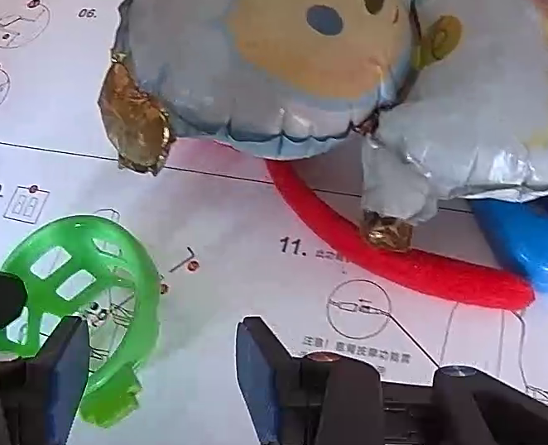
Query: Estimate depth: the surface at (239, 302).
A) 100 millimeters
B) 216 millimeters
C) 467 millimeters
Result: B
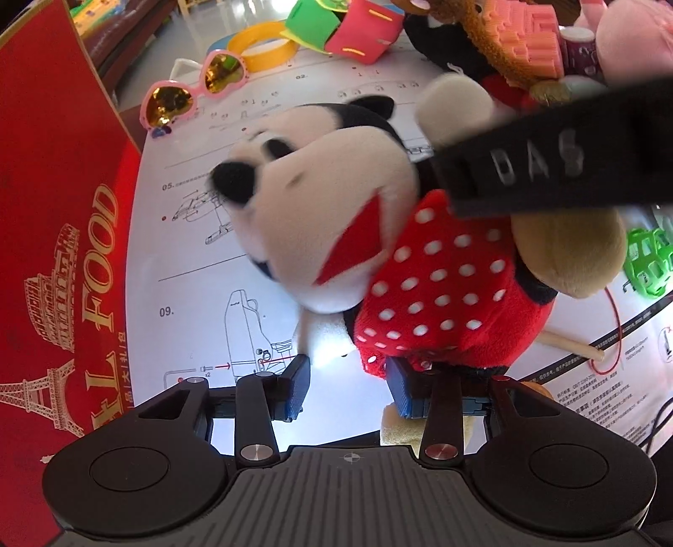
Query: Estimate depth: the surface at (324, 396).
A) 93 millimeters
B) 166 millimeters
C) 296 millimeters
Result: B
